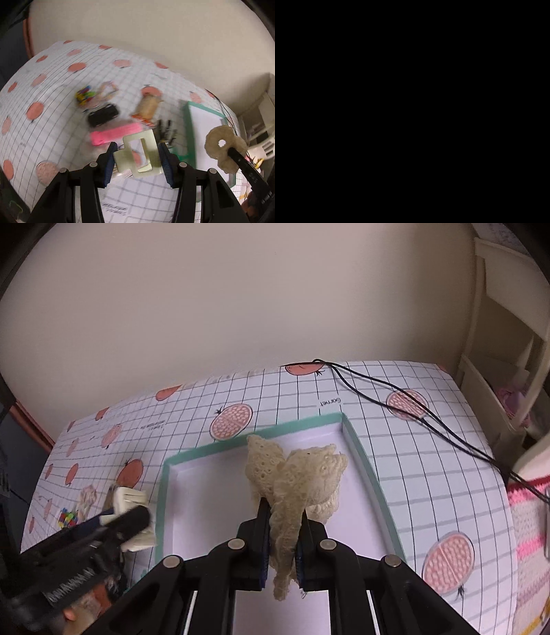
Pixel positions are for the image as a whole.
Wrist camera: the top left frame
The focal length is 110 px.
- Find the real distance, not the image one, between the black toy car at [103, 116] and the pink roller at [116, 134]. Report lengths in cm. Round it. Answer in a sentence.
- As the crow flies, the black toy car at [103, 116] to the pink roller at [116, 134] is 5 centimeters.
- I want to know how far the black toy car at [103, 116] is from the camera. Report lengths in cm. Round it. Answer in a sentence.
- Looking through the camera, the black toy car at [103, 116] is about 23 centimeters away.
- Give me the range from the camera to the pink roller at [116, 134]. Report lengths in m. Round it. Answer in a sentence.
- Seen from the camera, the pink roller at [116, 134] lies at a depth of 0.22 meters.
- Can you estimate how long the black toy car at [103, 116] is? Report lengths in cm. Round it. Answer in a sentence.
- At its longest, the black toy car at [103, 116] measures roughly 7 centimeters.
